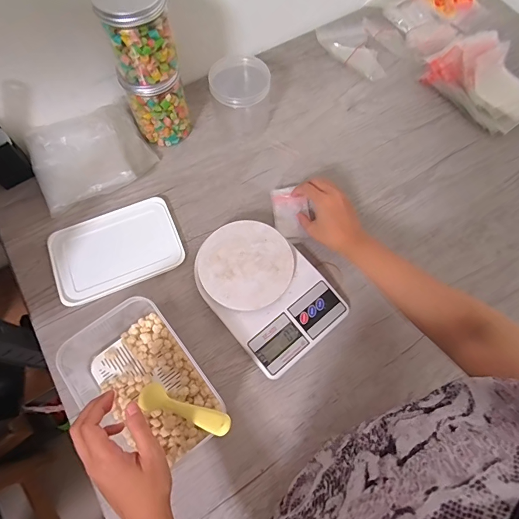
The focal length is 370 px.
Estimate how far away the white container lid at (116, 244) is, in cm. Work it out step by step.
Edges: (52, 273), (177, 229)
Physical size across the line of sight ~ 20.3 cm
Apparent size = sqrt((177 - 52)**2 + (273 - 229)**2) = 133 px
Distance from the camera = focal length * physical size / apparent size = 370 * 20.3 / 133 = 56.5 cm
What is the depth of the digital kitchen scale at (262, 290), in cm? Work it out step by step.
Edges: (213, 231), (313, 346)
Physical size across the line of sight ~ 21.6 cm
Apparent size = sqrt((313 - 213)**2 + (346 - 231)**2) = 152 px
Distance from the camera = focal length * physical size / apparent size = 370 * 21.6 / 152 = 52.6 cm
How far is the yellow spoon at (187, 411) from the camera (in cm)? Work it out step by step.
Edges: (140, 392), (228, 432)
Physical size across the line of sight ~ 11.0 cm
Apparent size = sqrt((228 - 140)**2 + (432 - 392)**2) = 97 px
Distance from the camera = focal length * physical size / apparent size = 370 * 11.0 / 97 = 42.0 cm
